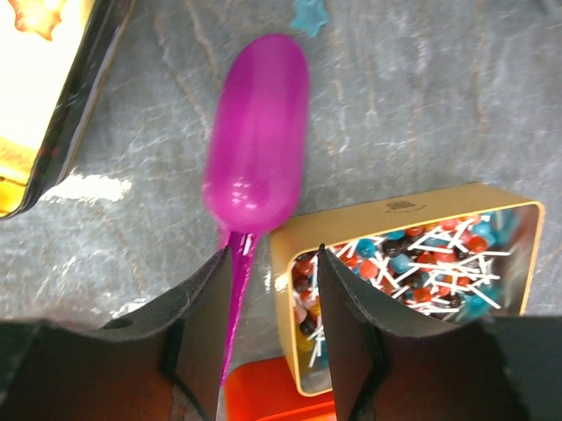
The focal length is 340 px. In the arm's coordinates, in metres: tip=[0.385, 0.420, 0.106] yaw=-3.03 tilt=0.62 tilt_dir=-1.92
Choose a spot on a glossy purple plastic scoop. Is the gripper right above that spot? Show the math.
Glossy purple plastic scoop: pixel (252, 177)
Spot straight below the gripper: (248, 222)
Offset right in the picture ≈ 0.003 m
Offset up in the picture ≈ 0.026 m
Picture right, in the arm's axes = (cos(yaw), sin(yaw)) = (cos(-3.03), sin(-3.03)) = (-0.994, -0.111)
Picture up, in the arm's axes = (-sin(yaw), cos(yaw)) = (0.111, -0.994)
Move = offset right × picture right + offset up × picture up = 0.003 × (-0.994, -0.111) + 0.026 × (0.111, -0.994) = (0.000, -0.026) m
Goal = tip + move = (0.385, 0.420) + (0.000, -0.026) = (0.385, 0.394) m
Distance to move = √(0.000² + (-0.026)²) = 0.026 m
Lined up (within 0.02 m)? 0.026 ≥ 0.02, so no
